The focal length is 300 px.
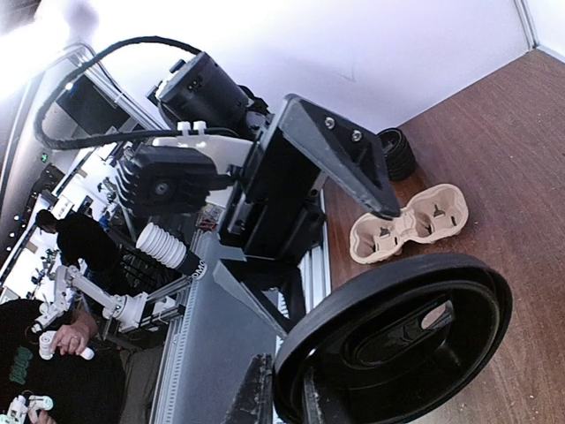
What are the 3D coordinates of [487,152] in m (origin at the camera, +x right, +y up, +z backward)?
(0.382, 0.109, -0.476)

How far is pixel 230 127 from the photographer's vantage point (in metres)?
0.232

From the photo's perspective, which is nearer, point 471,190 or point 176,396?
point 471,190

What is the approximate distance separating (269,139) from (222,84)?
0.283 ft

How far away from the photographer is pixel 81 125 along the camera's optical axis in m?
0.742

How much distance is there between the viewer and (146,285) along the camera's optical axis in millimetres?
2661

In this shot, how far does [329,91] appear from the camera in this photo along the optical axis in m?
0.715

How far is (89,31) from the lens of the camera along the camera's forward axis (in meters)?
0.572

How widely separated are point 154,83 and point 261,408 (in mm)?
812

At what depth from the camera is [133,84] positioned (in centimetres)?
68.9

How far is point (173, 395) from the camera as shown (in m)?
0.633

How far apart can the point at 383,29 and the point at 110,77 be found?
2.351 feet

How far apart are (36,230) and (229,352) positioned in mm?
3119

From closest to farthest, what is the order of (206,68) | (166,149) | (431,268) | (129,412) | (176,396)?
(431,268)
(166,149)
(206,68)
(176,396)
(129,412)

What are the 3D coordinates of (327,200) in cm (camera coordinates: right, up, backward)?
(9.8, 2.3, -71.8)

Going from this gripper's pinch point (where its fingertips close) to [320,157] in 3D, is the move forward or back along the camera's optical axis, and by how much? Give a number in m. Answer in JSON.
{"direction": "forward", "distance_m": 0.050}

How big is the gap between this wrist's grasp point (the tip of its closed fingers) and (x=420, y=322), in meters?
0.048

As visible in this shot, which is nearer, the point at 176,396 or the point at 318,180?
the point at 318,180

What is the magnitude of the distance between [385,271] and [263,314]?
0.394 feet

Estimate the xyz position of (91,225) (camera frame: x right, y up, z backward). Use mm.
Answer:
(-1858, -152, -2429)

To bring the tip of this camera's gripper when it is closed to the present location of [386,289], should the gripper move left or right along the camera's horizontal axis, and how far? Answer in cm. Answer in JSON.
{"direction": "right", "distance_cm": 2.2}

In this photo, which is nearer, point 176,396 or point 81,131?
point 176,396

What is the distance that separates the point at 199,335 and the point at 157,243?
0.911 feet

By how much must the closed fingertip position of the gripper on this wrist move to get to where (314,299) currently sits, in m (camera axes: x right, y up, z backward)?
(0.051, -0.119, -0.465)

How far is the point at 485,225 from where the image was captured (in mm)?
407

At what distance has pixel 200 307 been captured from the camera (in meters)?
0.794

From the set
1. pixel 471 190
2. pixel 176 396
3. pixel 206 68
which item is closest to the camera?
pixel 206 68
